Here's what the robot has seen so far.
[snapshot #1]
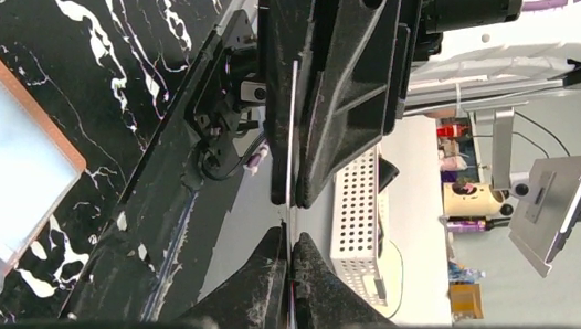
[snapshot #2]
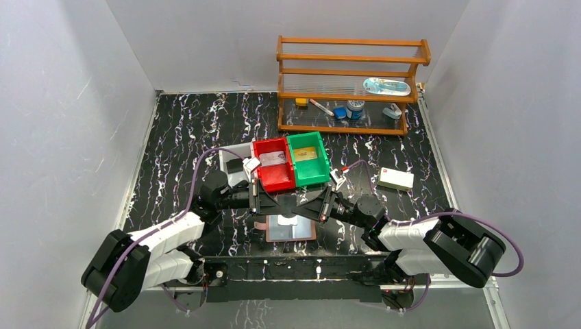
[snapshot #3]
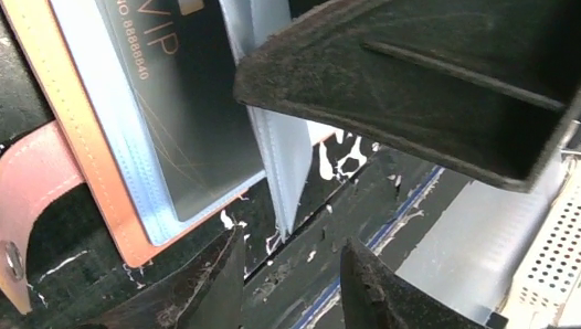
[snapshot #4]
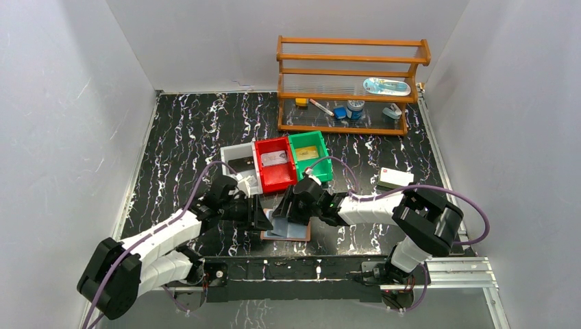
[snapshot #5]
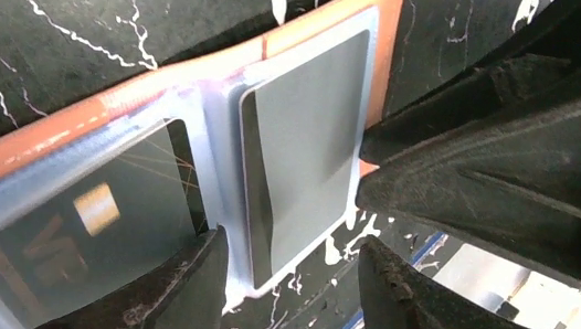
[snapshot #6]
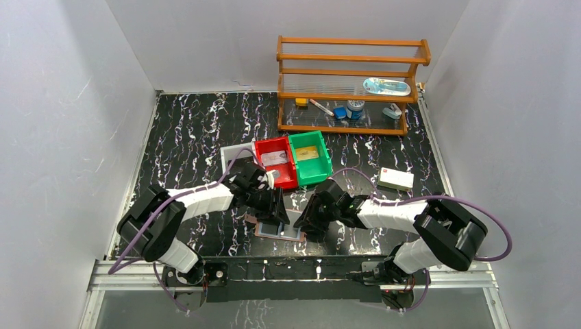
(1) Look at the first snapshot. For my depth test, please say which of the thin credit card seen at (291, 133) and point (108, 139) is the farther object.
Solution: Point (108, 139).
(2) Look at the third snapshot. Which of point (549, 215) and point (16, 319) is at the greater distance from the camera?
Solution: Point (549, 215).
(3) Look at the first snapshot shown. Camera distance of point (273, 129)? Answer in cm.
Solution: About 16.9 cm.
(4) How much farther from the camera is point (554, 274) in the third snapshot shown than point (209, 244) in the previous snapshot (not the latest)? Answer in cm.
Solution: 59.1 cm.
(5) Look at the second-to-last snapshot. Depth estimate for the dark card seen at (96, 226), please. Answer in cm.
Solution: About 11.2 cm.
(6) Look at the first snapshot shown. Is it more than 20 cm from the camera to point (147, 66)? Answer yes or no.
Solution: Yes.
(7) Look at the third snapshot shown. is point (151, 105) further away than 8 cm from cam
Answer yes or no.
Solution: Yes.
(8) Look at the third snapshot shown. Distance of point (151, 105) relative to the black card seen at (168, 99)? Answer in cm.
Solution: About 0.6 cm.
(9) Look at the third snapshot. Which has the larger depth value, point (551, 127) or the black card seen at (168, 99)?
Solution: The black card seen at (168, 99).
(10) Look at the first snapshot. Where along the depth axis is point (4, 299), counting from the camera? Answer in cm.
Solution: About 23.3 cm.
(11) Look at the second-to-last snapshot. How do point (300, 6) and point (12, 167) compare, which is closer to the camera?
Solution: Point (12, 167).
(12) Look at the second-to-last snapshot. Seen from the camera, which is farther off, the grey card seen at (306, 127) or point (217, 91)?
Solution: The grey card seen at (306, 127).
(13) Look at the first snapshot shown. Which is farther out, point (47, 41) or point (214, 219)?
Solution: Point (214, 219).
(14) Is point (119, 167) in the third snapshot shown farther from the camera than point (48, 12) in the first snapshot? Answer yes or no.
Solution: No.
